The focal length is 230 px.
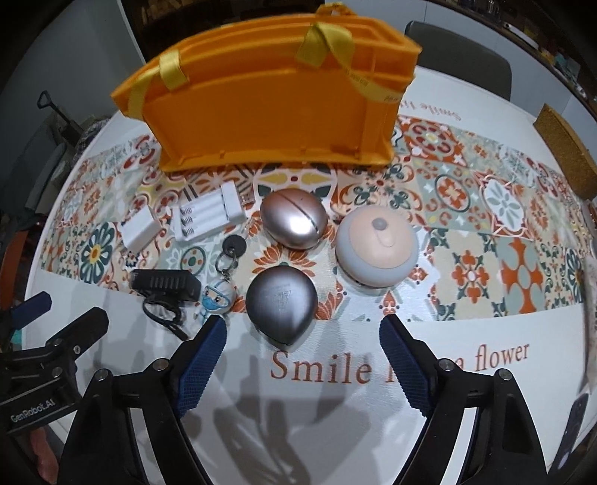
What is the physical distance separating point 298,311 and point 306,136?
0.172 m

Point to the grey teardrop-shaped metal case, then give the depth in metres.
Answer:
(282,303), 0.163 metres

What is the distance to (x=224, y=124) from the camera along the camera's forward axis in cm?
19.9

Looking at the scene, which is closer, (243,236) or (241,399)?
(241,399)

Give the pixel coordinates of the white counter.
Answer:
(511, 339)

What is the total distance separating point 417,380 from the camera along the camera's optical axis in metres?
0.071

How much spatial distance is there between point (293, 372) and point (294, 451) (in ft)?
0.244

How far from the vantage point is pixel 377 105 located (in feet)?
0.525

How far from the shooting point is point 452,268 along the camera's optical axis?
0.616 ft

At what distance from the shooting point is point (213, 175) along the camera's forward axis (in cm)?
25.1

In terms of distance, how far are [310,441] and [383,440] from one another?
61mm

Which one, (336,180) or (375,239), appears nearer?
(375,239)

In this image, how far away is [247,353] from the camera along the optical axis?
0.175 metres

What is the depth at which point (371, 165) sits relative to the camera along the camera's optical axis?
24.0cm

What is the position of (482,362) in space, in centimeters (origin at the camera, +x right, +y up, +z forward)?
(17.1, -10.0, 15.0)

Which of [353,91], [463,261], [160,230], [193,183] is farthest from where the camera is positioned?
[193,183]

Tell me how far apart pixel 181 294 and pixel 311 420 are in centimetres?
15.0

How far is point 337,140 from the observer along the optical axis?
0.709 feet

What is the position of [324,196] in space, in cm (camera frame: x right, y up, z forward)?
(2.3, 6.2, 22.7)
